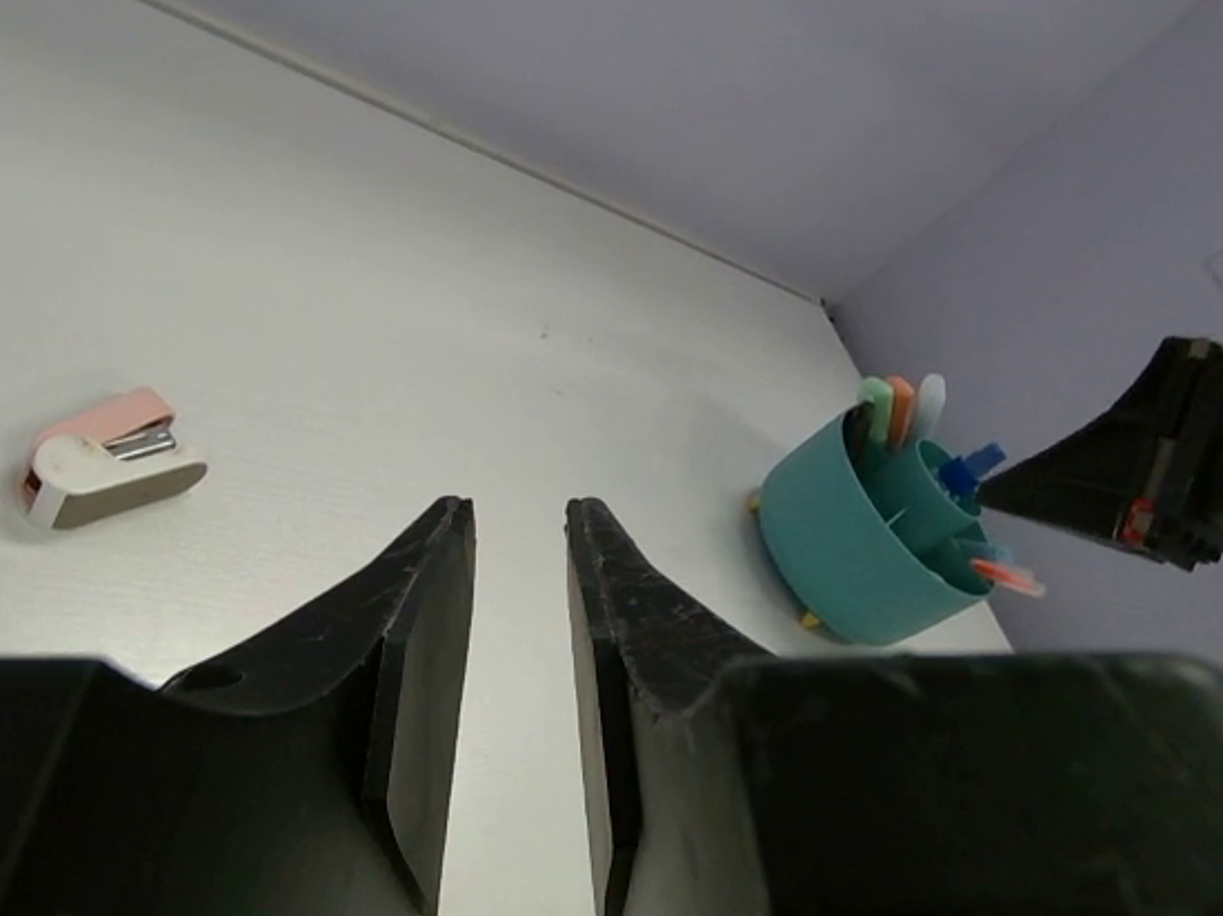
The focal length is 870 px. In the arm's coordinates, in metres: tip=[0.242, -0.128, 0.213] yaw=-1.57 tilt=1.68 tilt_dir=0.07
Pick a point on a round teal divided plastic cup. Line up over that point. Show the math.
Round teal divided plastic cup: pixel (879, 588)
Where the gripper would land: (147, 870)
Gap right in the picture ≈ 0.355 m
Gap up in the picture ≈ 0.213 m
Picture right, in the arm's axes = (cos(yaw), sin(yaw)) = (cos(-1.57), sin(-1.57)) = (0.001, -1.000)
Picture up, in the arm's axes = (-sin(yaw), cos(yaw)) = (1.000, 0.001)
Move = gap right * picture right + gap up * picture up = 0.355 * (0.001, -1.000) + 0.213 * (1.000, 0.001) = (0.213, -0.355) m
Goal = tip + move = (0.242, -0.128) + (0.213, -0.355) = (0.455, -0.483) m
Length of the move = sqrt(0.213^2 + (-0.355)^2) = 0.414 m
Already lined up (within 0.02 m)? 0.414 >= 0.02, so no
